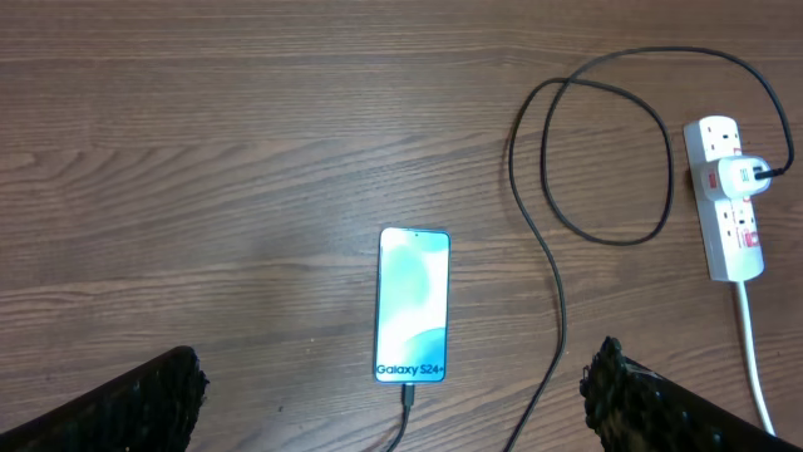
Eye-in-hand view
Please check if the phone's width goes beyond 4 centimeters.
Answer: yes
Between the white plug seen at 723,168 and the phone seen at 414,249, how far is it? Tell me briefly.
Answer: Looks like 37.7 centimeters.
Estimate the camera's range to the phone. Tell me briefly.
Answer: Maybe 43.2 centimeters.
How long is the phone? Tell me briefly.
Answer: Around 15.7 centimeters, longest side.
